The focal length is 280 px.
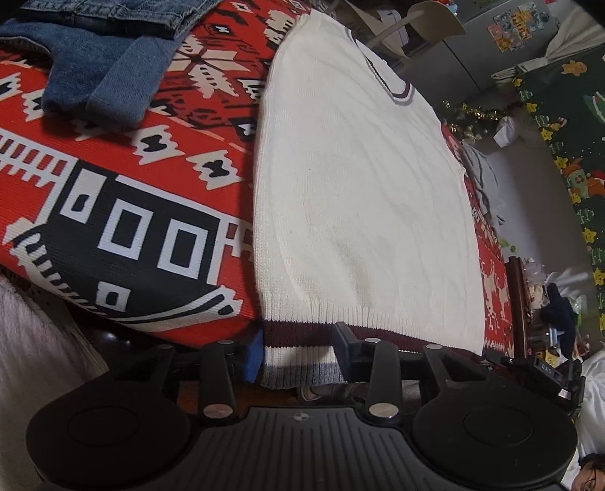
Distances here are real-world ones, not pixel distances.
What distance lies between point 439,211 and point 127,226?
351mm

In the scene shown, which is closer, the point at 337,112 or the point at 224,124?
the point at 224,124

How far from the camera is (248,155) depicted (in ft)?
0.577

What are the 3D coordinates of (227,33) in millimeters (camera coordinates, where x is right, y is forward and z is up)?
(-73, 199, 225)

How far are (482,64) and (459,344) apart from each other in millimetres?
1772

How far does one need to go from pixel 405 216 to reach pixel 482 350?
9.85 inches

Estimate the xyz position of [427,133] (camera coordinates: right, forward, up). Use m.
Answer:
(0.220, 0.425, 0.231)

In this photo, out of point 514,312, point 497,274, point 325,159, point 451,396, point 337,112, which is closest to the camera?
point 451,396

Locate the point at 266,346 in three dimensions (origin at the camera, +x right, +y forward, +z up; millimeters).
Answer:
(-19, 143, -43)

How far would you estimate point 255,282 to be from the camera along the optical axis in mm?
154

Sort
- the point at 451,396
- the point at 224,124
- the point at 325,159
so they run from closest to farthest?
1. the point at 451,396
2. the point at 224,124
3. the point at 325,159

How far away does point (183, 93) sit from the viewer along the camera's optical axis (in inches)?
6.08

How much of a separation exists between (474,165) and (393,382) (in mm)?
666

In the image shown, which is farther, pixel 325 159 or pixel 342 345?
pixel 325 159

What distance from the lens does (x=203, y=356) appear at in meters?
0.090

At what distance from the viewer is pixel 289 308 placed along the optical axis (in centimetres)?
15.4

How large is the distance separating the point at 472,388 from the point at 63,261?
0.163 metres

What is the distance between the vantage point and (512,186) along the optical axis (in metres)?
1.149

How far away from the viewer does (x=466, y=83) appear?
1279mm

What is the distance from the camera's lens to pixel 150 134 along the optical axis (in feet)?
0.441

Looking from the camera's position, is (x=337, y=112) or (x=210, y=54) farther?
(x=337, y=112)

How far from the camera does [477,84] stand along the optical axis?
1.256m

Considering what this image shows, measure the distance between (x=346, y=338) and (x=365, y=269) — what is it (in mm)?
98
